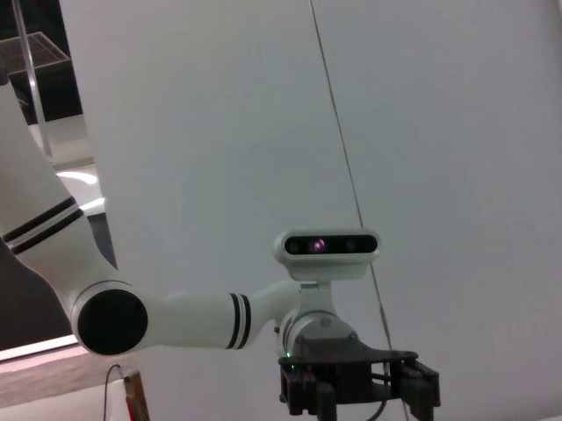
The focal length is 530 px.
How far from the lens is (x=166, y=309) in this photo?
0.57 metres

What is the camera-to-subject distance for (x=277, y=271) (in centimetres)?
89.7

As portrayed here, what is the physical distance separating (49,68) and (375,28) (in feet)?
12.55

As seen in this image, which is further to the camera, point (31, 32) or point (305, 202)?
point (31, 32)

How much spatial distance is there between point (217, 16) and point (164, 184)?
0.980 feet

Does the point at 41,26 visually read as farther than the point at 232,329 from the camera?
Yes

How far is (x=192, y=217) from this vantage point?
897mm

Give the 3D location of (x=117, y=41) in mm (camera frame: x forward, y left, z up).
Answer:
(897, 284, 286)

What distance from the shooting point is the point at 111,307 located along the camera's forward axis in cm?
54.2

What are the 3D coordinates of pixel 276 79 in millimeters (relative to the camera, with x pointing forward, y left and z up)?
(905, 18, 226)

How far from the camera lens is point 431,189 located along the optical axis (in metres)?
0.90

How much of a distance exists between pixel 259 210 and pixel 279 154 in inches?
4.00

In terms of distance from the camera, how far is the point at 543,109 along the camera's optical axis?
903mm

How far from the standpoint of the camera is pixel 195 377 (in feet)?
2.84

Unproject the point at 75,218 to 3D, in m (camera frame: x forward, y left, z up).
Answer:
(0.541, 0.214, -0.007)

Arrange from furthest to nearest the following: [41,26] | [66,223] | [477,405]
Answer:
1. [41,26]
2. [477,405]
3. [66,223]

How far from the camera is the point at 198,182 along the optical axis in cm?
89.9

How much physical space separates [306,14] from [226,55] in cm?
15.1

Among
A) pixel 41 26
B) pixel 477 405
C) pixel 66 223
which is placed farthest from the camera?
pixel 41 26

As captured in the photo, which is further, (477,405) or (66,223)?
(477,405)

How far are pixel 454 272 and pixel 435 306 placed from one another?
0.07 metres

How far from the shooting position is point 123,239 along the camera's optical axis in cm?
89.4

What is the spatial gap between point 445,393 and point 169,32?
761 millimetres
